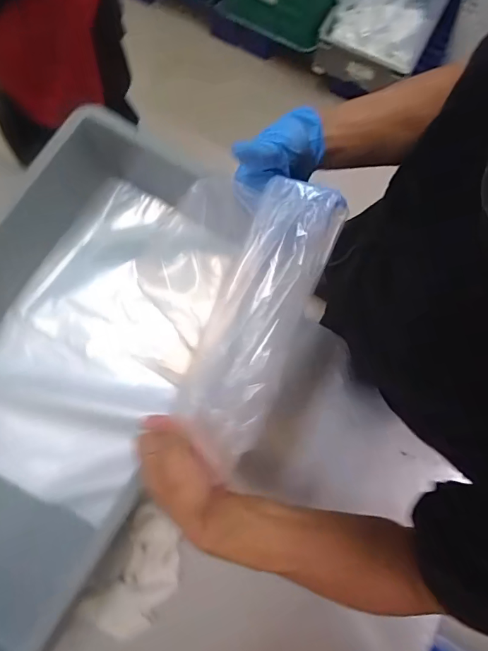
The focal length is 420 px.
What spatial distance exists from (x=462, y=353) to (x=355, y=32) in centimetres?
142.8

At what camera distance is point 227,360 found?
0.340 meters

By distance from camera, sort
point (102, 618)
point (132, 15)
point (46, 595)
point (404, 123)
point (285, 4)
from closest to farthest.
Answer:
point (404, 123) → point (102, 618) → point (46, 595) → point (285, 4) → point (132, 15)

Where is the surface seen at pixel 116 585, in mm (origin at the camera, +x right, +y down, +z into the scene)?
(-176, 360, 582)

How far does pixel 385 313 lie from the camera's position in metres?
0.604

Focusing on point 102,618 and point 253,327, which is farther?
point 102,618

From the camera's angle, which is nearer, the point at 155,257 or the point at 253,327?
the point at 253,327

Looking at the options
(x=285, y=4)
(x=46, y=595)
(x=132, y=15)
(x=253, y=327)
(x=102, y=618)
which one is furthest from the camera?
(x=132, y=15)

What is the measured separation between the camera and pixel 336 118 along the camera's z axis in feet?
1.379

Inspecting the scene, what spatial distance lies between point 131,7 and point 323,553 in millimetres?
2196

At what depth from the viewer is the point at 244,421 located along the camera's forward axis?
33.2cm

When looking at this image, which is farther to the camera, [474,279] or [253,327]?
[474,279]

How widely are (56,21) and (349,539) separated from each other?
0.940 meters

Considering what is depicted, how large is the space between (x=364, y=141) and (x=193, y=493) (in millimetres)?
373

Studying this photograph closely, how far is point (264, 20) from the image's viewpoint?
1.605m

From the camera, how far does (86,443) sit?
58.7 centimetres

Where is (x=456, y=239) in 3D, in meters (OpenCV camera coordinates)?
(0.290, -0.117, 0.579)

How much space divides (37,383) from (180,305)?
23.0cm

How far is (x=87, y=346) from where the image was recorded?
60.5 centimetres

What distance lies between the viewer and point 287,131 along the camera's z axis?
0.396 meters

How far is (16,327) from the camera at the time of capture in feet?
1.968

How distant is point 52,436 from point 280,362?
1.350ft

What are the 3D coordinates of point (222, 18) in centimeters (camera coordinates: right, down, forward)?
(-8.7, -121.7, 168.4)
